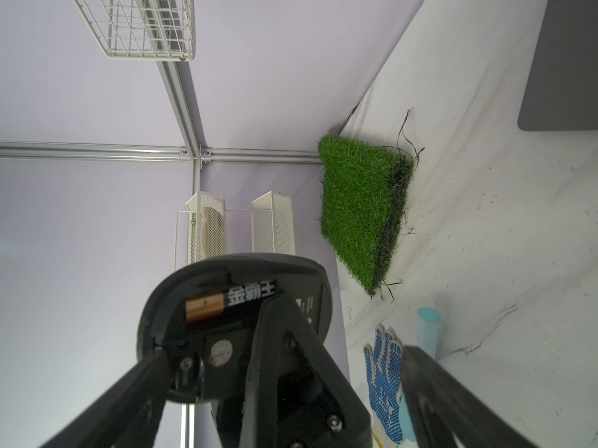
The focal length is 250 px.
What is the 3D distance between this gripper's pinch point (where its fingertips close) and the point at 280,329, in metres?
0.017

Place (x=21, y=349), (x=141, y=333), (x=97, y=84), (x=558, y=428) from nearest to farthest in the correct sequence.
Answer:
(x=141, y=333)
(x=558, y=428)
(x=97, y=84)
(x=21, y=349)

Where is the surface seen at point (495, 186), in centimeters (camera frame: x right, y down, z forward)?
(20.4, -3.7, 27.7)

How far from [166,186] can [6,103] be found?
1.137 feet

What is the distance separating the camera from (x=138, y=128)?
60.6cm

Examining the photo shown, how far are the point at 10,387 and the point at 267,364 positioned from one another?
0.823 meters

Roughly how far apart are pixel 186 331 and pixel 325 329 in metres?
0.074

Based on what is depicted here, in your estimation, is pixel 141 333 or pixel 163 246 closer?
pixel 141 333

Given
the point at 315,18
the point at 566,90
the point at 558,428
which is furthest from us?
the point at 315,18

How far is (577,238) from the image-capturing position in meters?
0.217

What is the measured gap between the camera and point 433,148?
358 millimetres

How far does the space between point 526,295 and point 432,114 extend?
0.231 m

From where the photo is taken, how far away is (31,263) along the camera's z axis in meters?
0.584

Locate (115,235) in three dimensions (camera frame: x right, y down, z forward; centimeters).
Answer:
(-49.3, 2.9, 63.9)

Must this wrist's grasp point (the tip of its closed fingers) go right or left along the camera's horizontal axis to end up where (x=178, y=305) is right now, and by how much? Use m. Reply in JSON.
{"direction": "left", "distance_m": 0.041}

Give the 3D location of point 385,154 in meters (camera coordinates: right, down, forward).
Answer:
(0.141, -0.109, 0.426)

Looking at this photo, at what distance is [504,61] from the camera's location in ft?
0.864

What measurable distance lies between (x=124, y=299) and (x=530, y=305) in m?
0.764

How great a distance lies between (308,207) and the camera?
0.798 metres

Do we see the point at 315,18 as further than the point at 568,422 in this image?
Yes

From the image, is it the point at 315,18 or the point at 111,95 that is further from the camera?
the point at 111,95

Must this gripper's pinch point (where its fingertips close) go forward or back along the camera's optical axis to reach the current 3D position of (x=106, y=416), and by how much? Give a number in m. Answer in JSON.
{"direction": "back", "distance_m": 0.034}

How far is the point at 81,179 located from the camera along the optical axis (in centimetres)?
64.5

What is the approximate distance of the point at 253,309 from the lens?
0.114 meters

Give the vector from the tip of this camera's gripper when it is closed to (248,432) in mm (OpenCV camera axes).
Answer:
(-15, 32, 9)

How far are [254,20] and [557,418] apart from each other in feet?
1.861

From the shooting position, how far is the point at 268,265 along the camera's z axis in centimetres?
11.7
